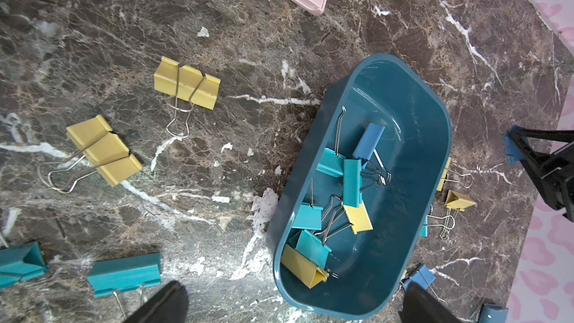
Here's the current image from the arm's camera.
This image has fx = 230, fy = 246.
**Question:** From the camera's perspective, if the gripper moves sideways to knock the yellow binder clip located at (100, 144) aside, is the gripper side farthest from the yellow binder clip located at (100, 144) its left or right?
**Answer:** Right.

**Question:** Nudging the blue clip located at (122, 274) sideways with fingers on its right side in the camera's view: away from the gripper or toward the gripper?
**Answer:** Away from the gripper.

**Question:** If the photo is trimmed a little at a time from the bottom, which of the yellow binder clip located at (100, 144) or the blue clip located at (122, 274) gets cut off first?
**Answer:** The blue clip.

